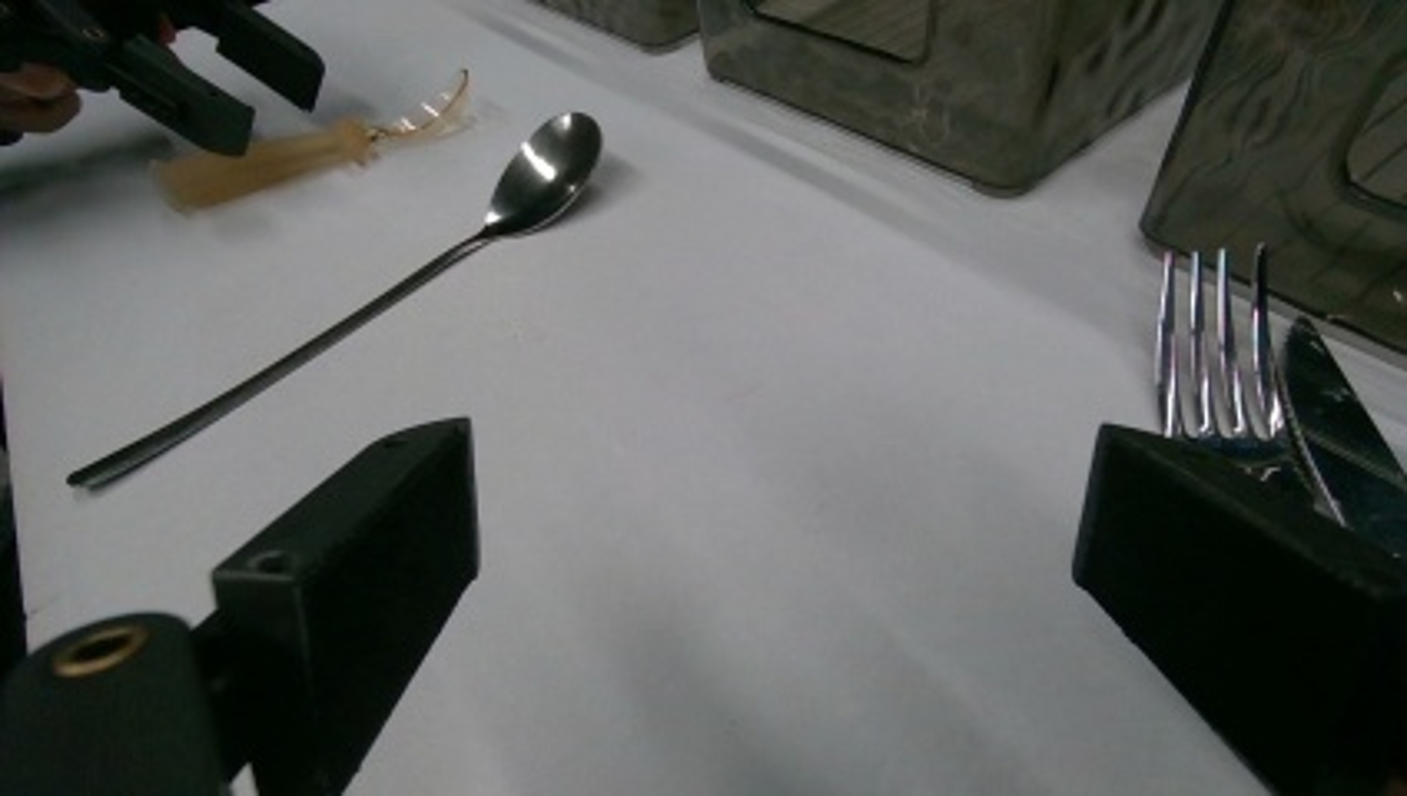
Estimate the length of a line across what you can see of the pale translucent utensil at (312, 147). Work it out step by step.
Real size ≈ 12.3 cm
Edge pixels: (163, 193), (465, 102)
Size in pixels = √((465 − 163)² + (193 − 102)²) = 315 px
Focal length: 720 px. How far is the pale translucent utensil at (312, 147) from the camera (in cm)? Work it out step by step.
Distance from the camera = focal length × real size / size in pixels = 720 × 12.3 / 315 = 28.1 cm
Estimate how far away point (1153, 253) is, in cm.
18.8
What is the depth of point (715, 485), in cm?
16.2
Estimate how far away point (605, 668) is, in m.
0.138
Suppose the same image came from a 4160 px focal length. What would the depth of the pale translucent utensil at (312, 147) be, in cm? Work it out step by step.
Distance from the camera = focal length × real size / size in pixels = 4160 × 12.3 / 315 = 162.4 cm
